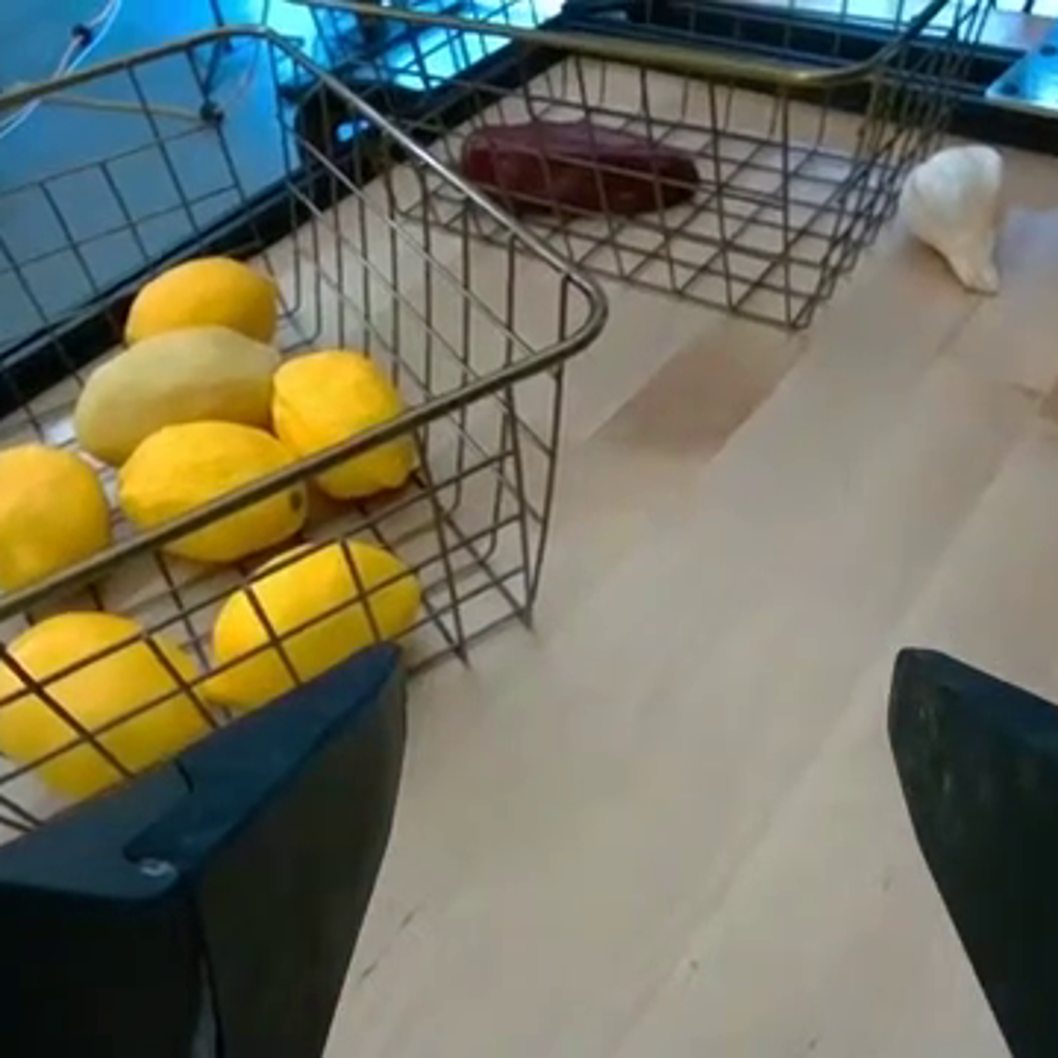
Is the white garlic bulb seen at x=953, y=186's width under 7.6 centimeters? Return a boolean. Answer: True
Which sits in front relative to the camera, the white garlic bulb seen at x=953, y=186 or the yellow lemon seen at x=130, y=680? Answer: The yellow lemon.
